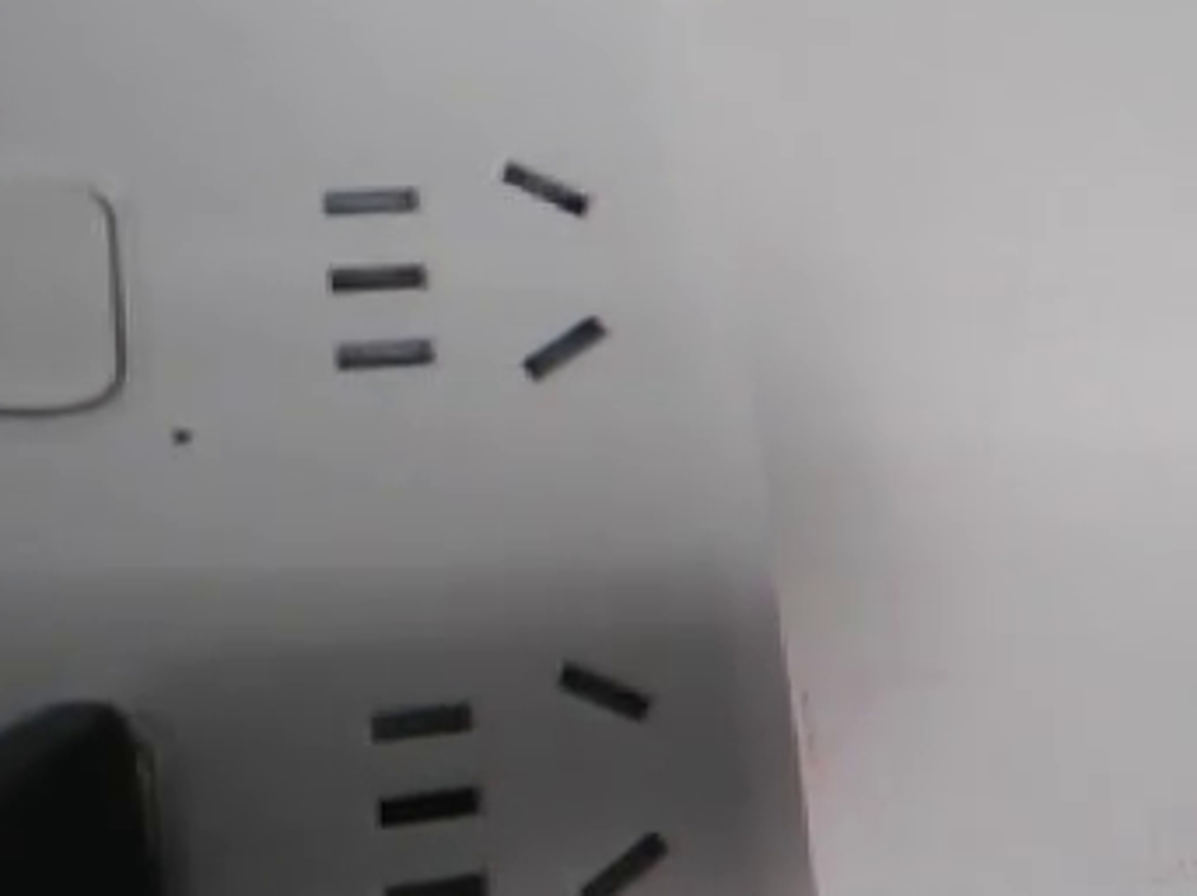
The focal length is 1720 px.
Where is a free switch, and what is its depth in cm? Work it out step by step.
Position in the image: (36, 302)
Edges: (40, 183), (40, 414)
Apparent span = 414 - 183 = 231 px
True span ≈ 1.7 cm
Distance = focal length · true span / apparent span = 1720 · 1.7 / 231 = 12.7 cm
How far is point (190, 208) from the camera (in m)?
0.12
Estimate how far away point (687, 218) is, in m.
0.13
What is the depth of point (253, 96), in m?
0.13
